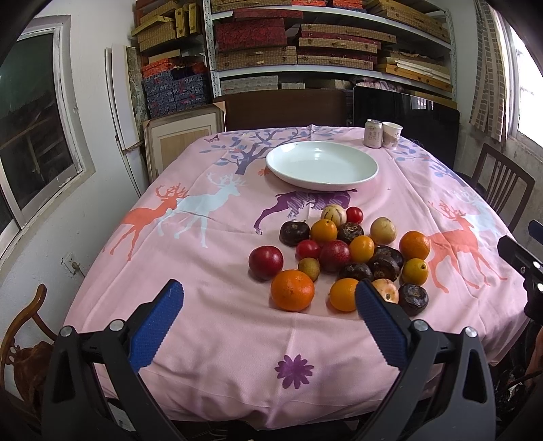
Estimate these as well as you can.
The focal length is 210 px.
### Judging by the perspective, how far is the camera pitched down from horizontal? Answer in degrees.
37 degrees.

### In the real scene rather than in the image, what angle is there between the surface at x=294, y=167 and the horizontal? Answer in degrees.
6 degrees.

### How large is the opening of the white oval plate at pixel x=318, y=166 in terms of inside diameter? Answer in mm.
243 mm.

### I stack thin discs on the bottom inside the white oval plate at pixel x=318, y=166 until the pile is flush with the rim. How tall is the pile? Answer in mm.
29 mm.

